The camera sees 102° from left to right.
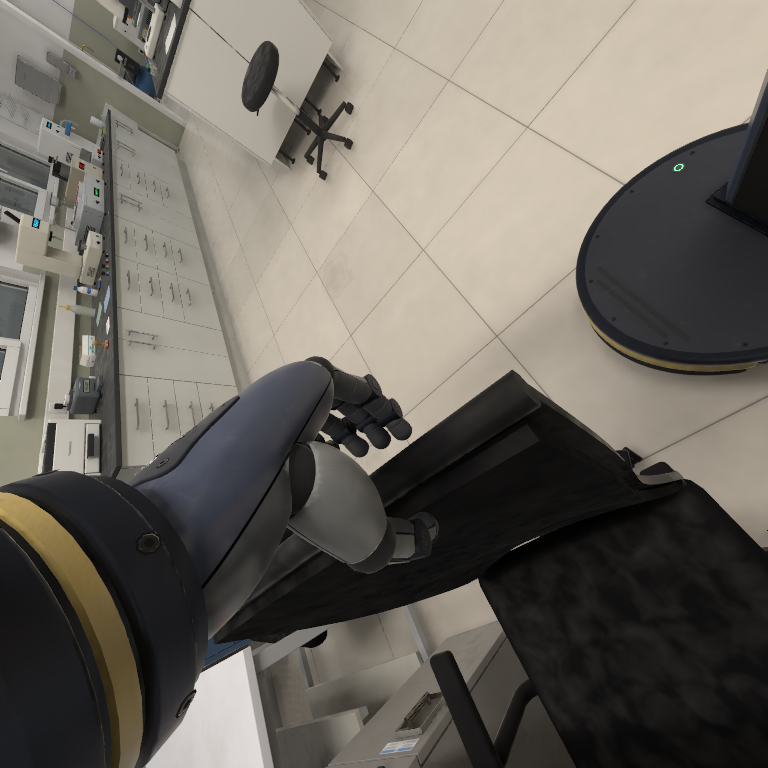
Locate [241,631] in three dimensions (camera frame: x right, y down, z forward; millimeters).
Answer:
(-147, 255, 318)

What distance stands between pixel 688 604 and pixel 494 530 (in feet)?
1.553

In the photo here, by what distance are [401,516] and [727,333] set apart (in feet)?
2.831

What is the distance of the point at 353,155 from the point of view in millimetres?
1950

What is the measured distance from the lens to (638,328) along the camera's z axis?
0.743m

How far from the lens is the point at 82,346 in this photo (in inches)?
87.81

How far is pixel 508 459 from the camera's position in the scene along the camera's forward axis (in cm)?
15.7

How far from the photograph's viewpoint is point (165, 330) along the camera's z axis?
2217 mm

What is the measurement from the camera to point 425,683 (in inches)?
35.64

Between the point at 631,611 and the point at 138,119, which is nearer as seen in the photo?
the point at 631,611

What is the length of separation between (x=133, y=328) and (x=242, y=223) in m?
1.486

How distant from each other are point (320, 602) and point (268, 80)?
7.482 ft

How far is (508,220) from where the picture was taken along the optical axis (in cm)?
125.1

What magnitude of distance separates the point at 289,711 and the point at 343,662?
62.7 cm

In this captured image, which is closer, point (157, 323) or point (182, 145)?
point (157, 323)

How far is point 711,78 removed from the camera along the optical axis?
2.959 feet

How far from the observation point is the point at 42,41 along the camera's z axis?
11.751 ft

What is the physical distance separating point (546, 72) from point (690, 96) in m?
0.542

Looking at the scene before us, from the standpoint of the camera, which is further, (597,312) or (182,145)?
(182,145)

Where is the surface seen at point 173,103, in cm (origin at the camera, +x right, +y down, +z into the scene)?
(-363.2, -484.0, 532.7)

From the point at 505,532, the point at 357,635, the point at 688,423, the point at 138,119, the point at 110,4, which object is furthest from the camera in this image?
the point at 138,119

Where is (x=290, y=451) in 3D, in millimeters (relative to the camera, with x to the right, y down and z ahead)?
(-28, 20, 93)

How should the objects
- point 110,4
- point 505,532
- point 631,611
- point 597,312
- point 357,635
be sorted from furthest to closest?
point 110,4 > point 357,635 > point 597,312 > point 631,611 > point 505,532
